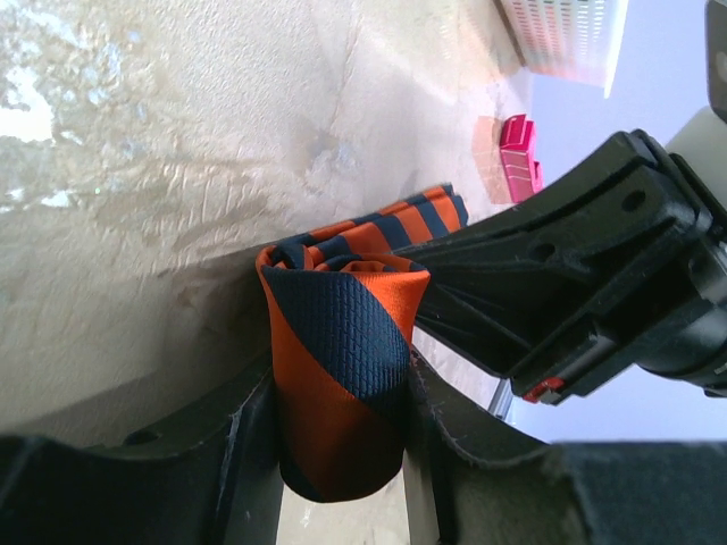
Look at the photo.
Q1. What is the distance between the camera and the spot at 641,323? Write numbers in words.
A1. sixteen centimetres

Q2. Estimate the distance from the camera to the spot at 203,212. Write numbers in words.
A2. twelve centimetres

Q3. Between the spot at 649,227 and the spot at 707,402, what's the distance? Write numbers in words.
A3. seventy-eight centimetres

Q4. Estimate how far from the lens the spot at 358,411 is. Write numbers in words.
A4. ten centimetres

Q5. Which one is more in the foreground, the spot at 707,402 or the spot at 649,227?
A5. the spot at 649,227

Q6. What's the depth to the spot at 177,380? Write numbers in words.
A6. twelve centimetres

Q7. Length of the straight line joining the spot at 177,380 and the spot at 201,192? Write numbers in words.
A7. five centimetres

